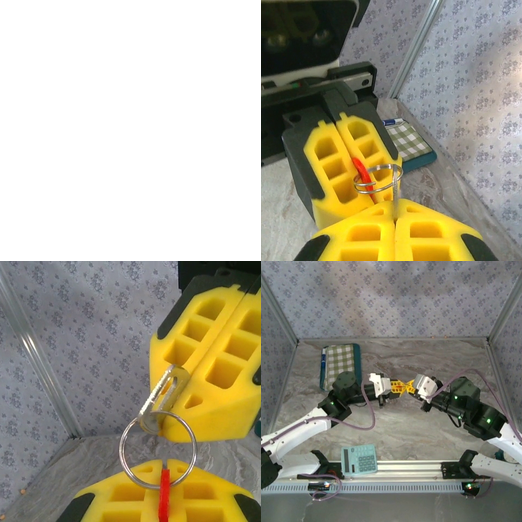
How far is the clip at (156, 395) displaced sideways from the gripper fingers? Reply in plain English.
0.3 cm left to line up with the clip at (156, 395).
How far does the red key at (164, 498) lie from the point of view of this shot? Reply in plain English.
Roughly 6.0 cm from the viewpoint.
how far up or down should you move the gripper, in its own frame, to line up on the clip at (156, 395)? Reply in plain English.
Nudge it 4.2 cm up.
